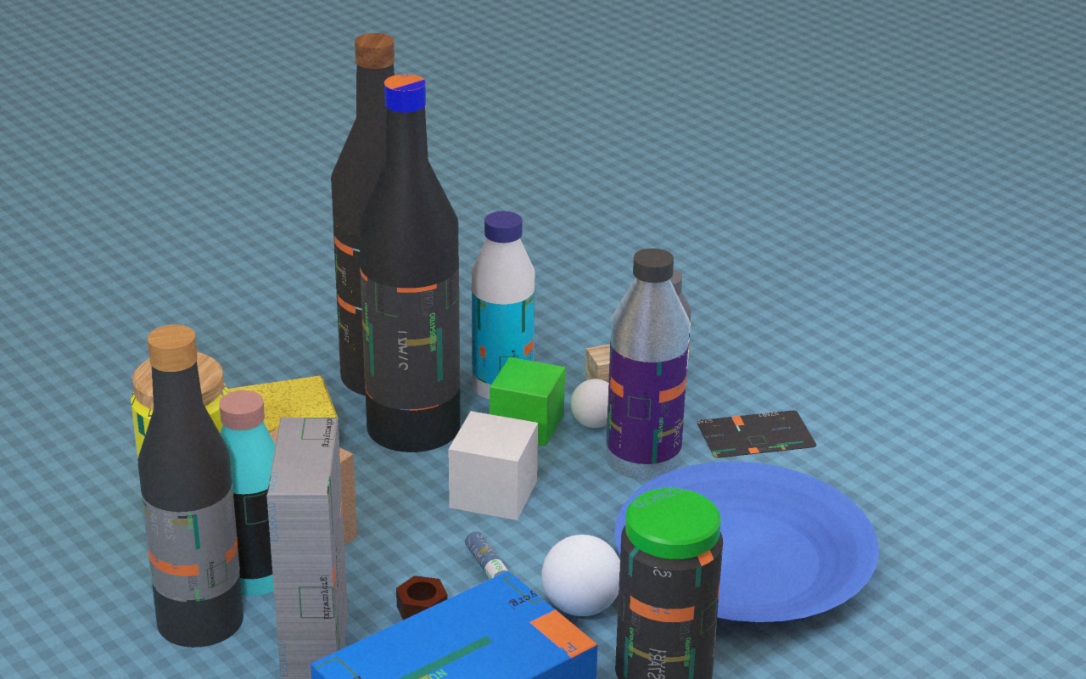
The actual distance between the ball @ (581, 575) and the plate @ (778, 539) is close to 0.6 ft.
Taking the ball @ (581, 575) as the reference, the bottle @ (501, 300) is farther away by 0.7 ft.
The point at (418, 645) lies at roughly 3.9 ft from the camera.
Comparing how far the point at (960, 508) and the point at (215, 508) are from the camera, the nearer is the point at (215, 508).
